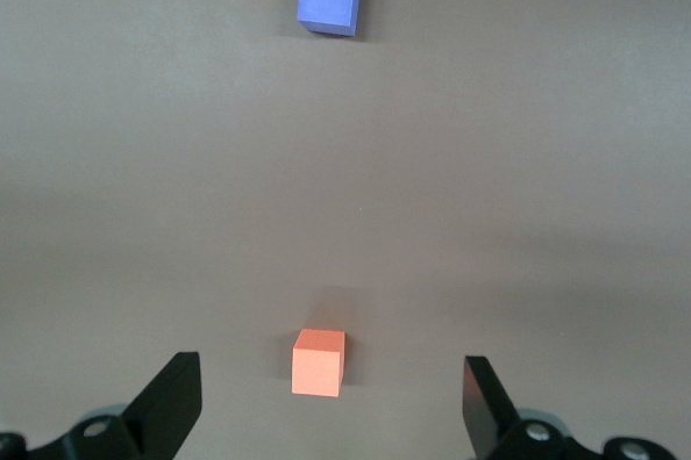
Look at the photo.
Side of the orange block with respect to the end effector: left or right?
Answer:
left
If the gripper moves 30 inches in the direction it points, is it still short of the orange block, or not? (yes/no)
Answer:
no
